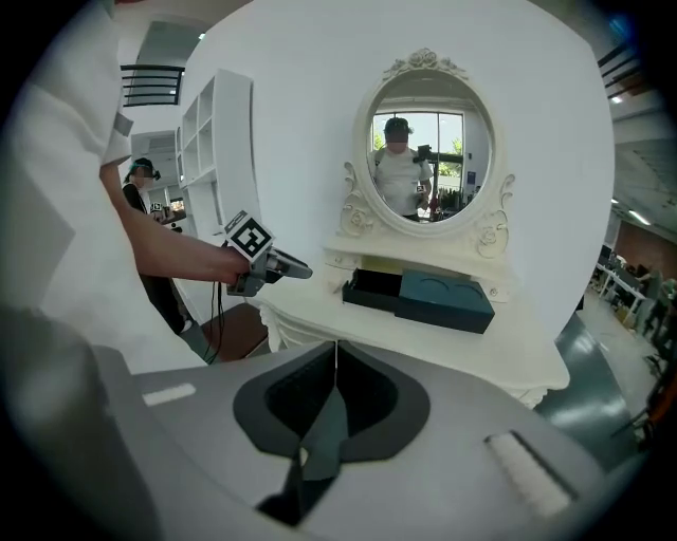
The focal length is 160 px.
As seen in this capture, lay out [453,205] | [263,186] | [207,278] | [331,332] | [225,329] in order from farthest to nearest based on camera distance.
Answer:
[263,186], [225,329], [453,205], [331,332], [207,278]

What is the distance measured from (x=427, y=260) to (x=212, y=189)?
1817mm

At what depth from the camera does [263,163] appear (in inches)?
33.28

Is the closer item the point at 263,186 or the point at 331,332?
the point at 331,332

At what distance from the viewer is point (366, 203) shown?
0.615m

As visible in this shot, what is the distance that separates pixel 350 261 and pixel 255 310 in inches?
28.69

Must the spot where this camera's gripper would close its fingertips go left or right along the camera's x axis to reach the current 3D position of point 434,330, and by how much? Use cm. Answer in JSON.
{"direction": "right", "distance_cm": 24.6}

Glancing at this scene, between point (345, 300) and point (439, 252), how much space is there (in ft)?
1.328

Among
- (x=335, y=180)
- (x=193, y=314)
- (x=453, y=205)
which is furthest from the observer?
(x=193, y=314)

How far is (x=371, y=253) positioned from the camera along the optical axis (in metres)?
0.572

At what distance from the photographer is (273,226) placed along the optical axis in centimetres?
101.5

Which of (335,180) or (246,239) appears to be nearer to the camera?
(246,239)

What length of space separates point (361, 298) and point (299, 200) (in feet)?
2.134

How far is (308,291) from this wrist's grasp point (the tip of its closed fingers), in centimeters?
43.0

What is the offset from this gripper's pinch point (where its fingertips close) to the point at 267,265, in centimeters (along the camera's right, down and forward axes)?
(-13.7, -5.6, 19.7)

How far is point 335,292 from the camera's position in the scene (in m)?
0.516

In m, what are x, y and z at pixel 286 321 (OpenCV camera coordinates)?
(-0.160, 0.166, 0.458)

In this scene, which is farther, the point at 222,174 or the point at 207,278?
the point at 222,174

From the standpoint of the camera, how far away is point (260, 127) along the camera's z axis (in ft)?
2.448

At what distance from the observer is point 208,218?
4.125 feet

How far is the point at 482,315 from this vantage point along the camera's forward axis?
0.967 feet

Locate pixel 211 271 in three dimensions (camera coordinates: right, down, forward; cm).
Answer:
(-21.8, 0.7, 23.1)

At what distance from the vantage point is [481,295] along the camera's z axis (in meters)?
0.345

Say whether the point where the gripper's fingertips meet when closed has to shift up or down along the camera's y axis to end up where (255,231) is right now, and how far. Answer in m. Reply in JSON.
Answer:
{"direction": "up", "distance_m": 0.114}

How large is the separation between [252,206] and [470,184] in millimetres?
1196

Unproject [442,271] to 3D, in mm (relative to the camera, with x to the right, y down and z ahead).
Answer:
(364, 14, 503)

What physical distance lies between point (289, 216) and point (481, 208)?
92.5 cm
